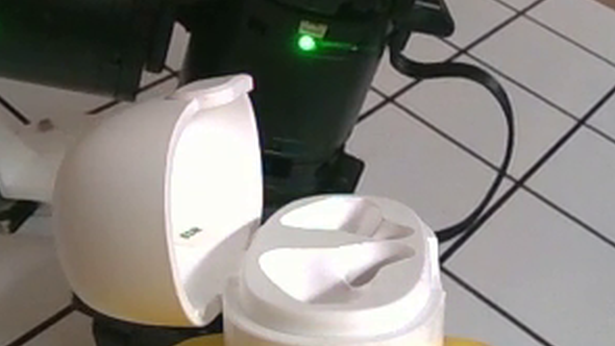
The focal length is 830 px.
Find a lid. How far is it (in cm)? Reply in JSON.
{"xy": [161, 190], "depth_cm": 7.0}
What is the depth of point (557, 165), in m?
0.529
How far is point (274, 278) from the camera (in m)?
0.077
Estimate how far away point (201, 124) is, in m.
0.078
